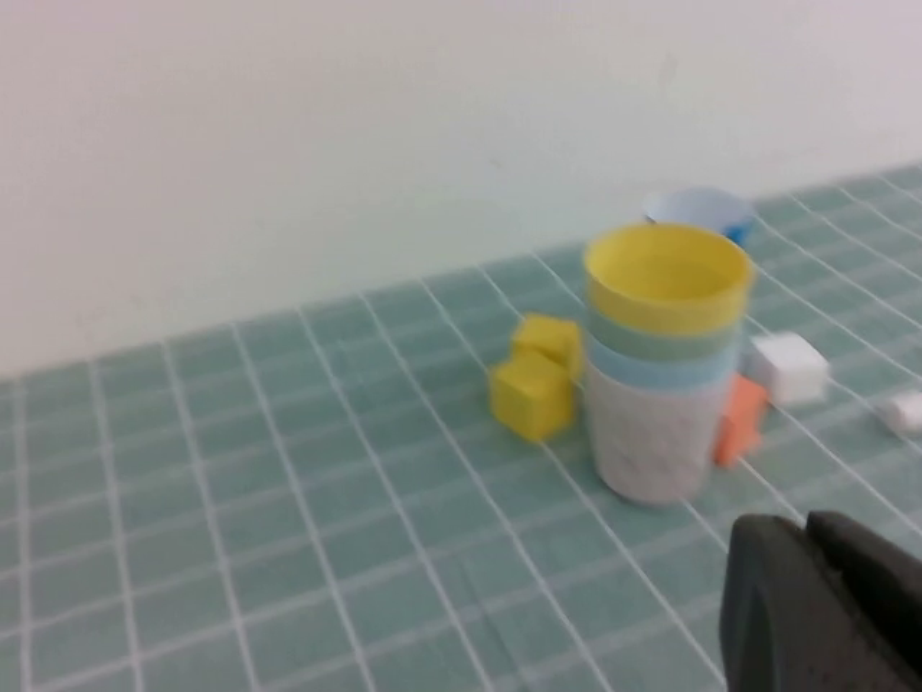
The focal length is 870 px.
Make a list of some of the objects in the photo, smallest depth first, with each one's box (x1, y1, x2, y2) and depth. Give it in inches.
blue cup: [583, 333, 740, 392]; 16.2 in
stacked plastic cup: [585, 223, 755, 505]; 18.0 in
blue cup: [644, 187, 756, 247]; 19.3 in
orange block: [715, 375, 768, 467]; 19.4 in
yellow block: [490, 350, 575, 443]; 19.8 in
white block: [748, 332, 830, 407]; 20.8 in
yellow block: [511, 313, 583, 379]; 21.5 in

